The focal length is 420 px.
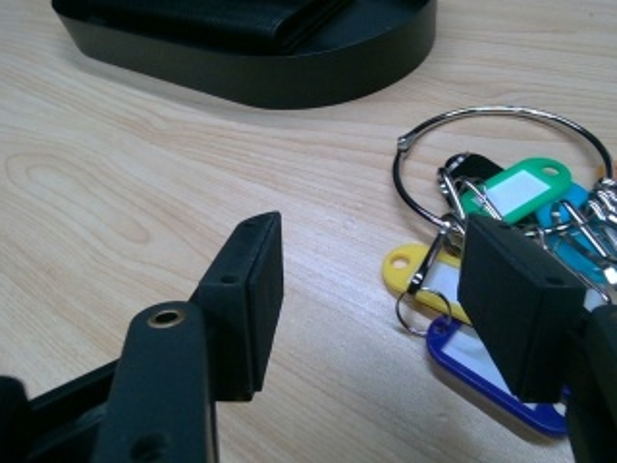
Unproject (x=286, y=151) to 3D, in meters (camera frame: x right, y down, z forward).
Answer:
(-0.010, -0.039, 0.205)

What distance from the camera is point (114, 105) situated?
0.859ft

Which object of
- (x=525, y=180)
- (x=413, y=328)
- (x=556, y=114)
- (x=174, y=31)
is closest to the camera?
(x=413, y=328)

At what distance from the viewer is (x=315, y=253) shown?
162mm

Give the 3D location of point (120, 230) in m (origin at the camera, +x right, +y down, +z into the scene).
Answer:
(-0.082, 0.000, 0.190)

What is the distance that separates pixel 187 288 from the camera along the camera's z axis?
0.163 m

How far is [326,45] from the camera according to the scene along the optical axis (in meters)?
0.265

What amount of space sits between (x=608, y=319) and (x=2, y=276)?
0.214 metres

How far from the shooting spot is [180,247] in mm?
177

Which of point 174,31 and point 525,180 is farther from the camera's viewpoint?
point 174,31

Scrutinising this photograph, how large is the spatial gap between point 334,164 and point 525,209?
84mm

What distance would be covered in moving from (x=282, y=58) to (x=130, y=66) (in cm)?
13.4

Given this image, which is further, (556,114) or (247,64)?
(247,64)

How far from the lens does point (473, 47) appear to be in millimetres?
237

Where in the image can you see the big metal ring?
[498,120]

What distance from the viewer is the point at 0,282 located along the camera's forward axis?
0.183 m

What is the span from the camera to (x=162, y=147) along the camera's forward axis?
0.225m

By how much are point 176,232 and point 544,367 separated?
151mm
